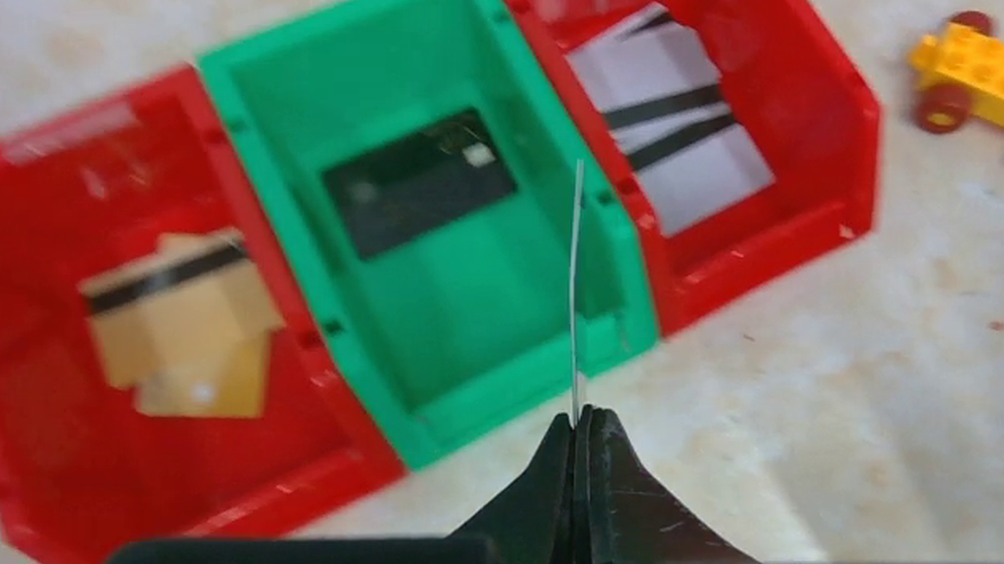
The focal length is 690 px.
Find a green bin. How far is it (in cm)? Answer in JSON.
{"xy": [354, 93], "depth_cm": 31.6}
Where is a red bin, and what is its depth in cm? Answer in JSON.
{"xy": [51, 205], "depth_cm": 28.0}
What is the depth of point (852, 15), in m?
0.389
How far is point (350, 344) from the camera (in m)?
0.248
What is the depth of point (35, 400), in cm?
25.8
